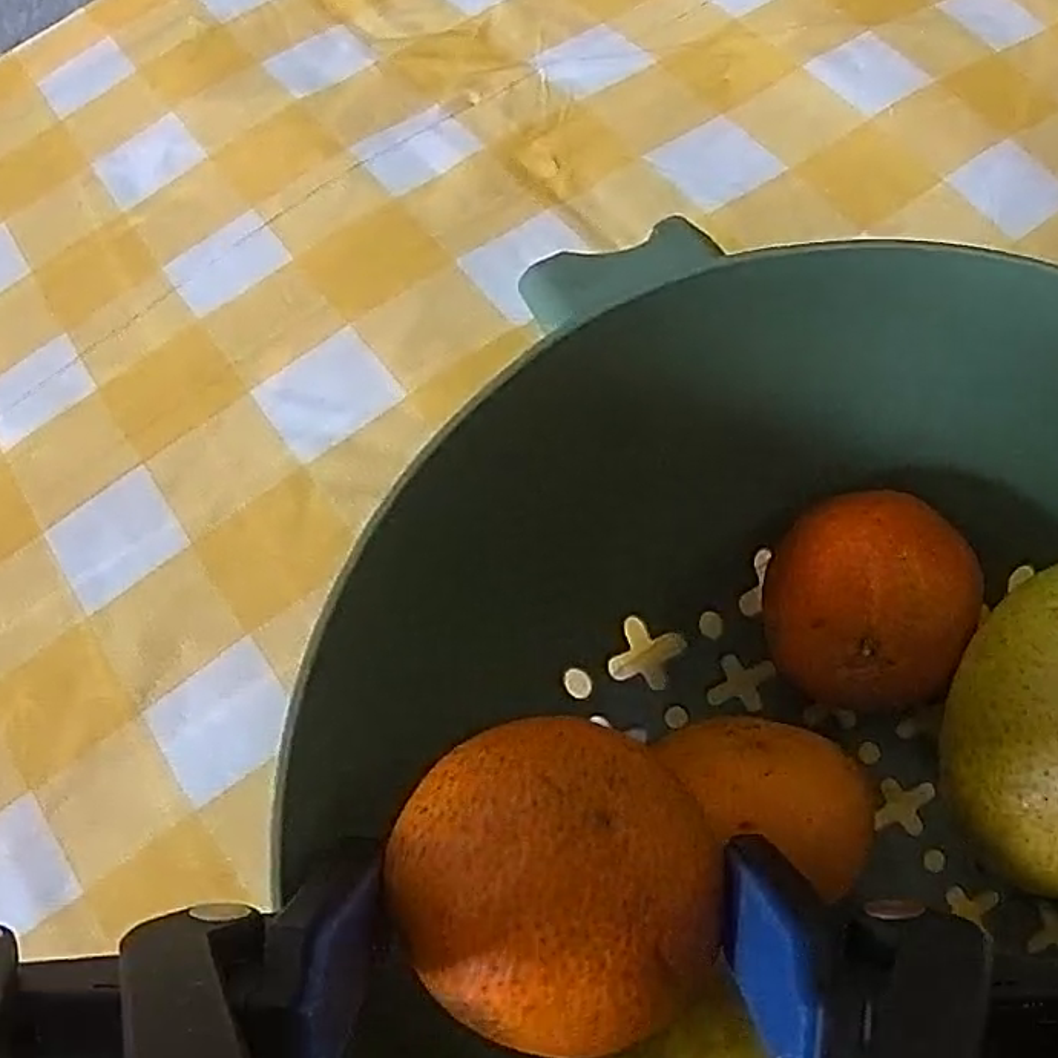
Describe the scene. A gripper with blue pads is around an orange fruit at a green colander. More orange and yellow-green fruit sits in the colander, which has cross-shaped and round holes. It rests on a yellow and white checked tablecloth.
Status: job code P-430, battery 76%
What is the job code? P-430
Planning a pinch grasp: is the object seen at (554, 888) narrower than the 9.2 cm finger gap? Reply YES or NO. YES
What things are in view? Orange fruits, yellow-green fruit, green colander, checked tablecloth, gripper
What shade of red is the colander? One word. Green
